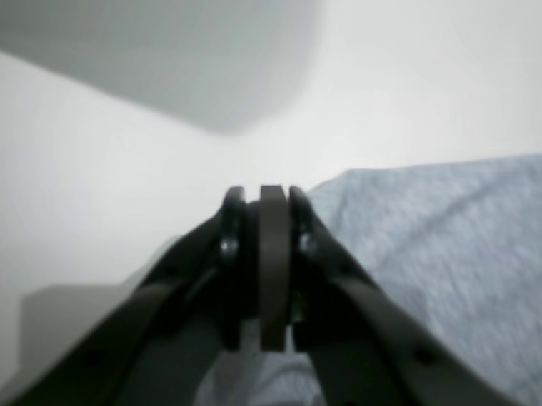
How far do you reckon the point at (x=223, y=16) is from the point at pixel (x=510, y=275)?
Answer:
8.2 in
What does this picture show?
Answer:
It shows a black gripper over some grey-blue cloth on a plain, pale surface.
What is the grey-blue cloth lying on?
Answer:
The cloth is lying on a pale, whitish surface.
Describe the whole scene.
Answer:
A blurry close-up shows a dark gripper reaching in from the bottom of the view towards a pale surface. A piece of grey-blue fabric lies on the right and continues down behind the gripper. Soft shadows fall across the pale surface on the left and at the top.
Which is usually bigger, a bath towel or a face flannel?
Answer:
A bath towel is usually bigger than a face flannel.
